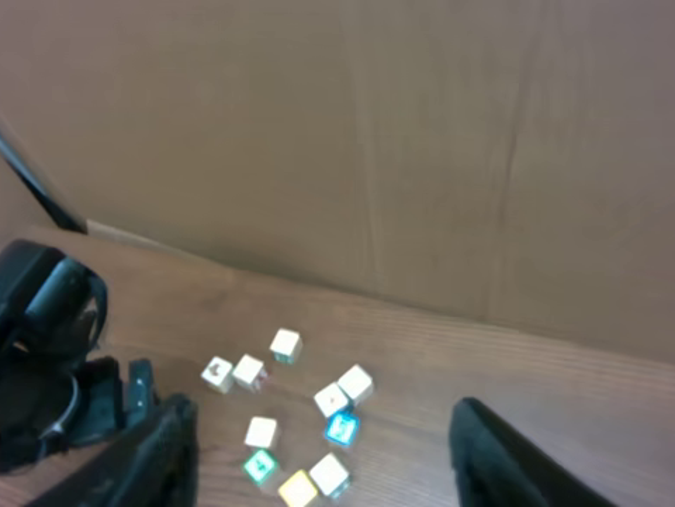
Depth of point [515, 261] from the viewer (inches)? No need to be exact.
approx. 20 inches

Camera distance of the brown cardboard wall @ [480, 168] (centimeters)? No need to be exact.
approx. 43 centimeters

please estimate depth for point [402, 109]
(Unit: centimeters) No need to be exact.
approx. 42 centimeters

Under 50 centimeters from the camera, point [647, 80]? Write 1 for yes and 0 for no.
1

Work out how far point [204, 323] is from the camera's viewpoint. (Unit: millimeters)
approx. 671 millimeters

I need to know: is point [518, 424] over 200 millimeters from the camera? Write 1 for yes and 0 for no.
1

